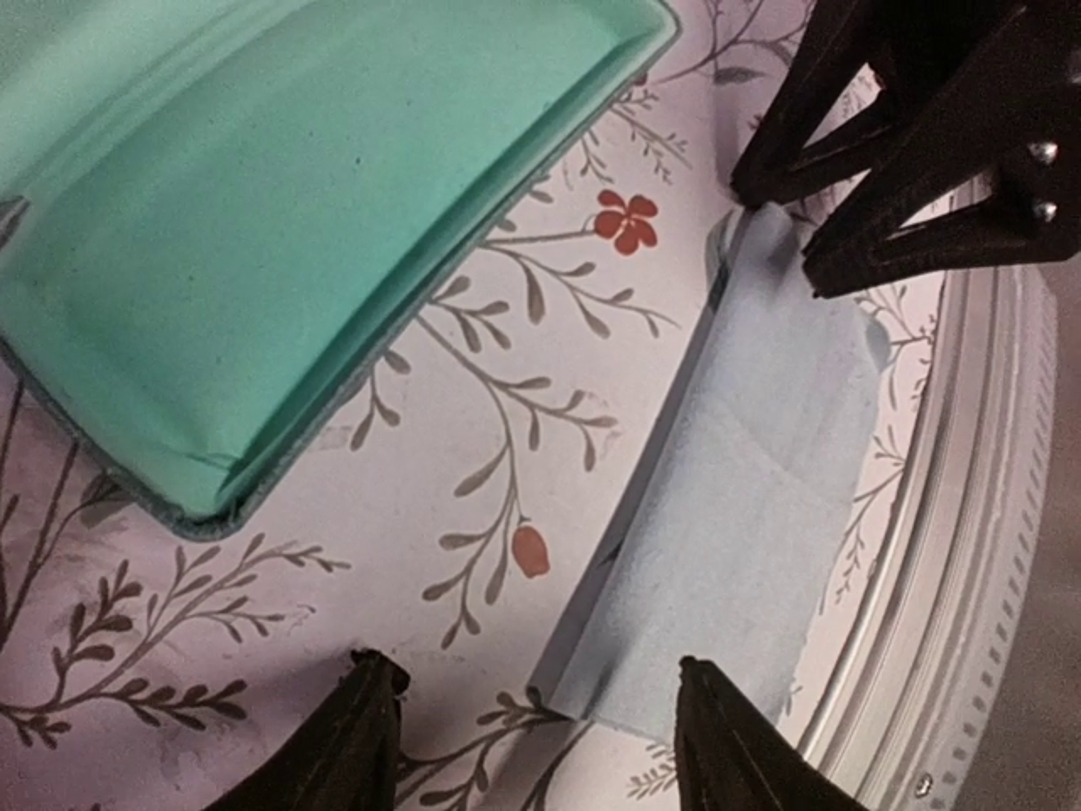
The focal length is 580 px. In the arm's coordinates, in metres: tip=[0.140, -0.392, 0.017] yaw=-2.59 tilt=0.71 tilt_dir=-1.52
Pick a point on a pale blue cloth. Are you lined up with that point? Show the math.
Pale blue cloth: pixel (718, 575)
Where the gripper would land if lowered vertically: (512, 670)
Gap right in the picture ≈ 0.051 m
Gap up in the picture ≈ 0.016 m
Picture right, in the arm's axes = (cos(yaw), sin(yaw)) = (cos(-2.59), sin(-2.59)) = (-0.852, -0.524)
Picture up, in the arm's axes = (-sin(yaw), cos(yaw)) = (0.524, -0.852)
Move = gap right × picture right + gap up × picture up = 0.051 × (-0.852, -0.524) + 0.016 × (0.524, -0.852) = (-0.035, -0.040) m
Target = tip + move = (0.140, -0.392) + (-0.035, -0.040) = (0.105, -0.432) m
Distance to move = √((-0.035)² + (-0.040)²) = 0.053 m
Lined up (within 0.02 m)? 0.053 ≥ 0.02, so no
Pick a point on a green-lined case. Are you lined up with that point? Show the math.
Green-lined case: pixel (242, 185)
Where the gripper would land if lowered vertically: (512, 670)
Gap right in the picture ≈ -0.057 m
Gap up in the picture ≈ 0.092 m
Picture right, in the arm's axes = (cos(yaw), sin(yaw)) = (cos(-2.59), sin(-2.59)) = (-0.852, -0.524)
Picture up, in the arm's axes = (-sin(yaw), cos(yaw)) = (0.524, -0.852)
Move = gap right × picture right + gap up × picture up = -0.057 × (-0.852, -0.524) + 0.092 × (0.524, -0.852) = (0.097, -0.049) m
Target = tip + move = (0.140, -0.392) + (0.097, -0.049) = (0.237, -0.441) m
Distance to move = √(0.097² + (-0.049)²) = 0.109 m
Lined up (within 0.02 m)? 0.109 ≥ 0.02, so no
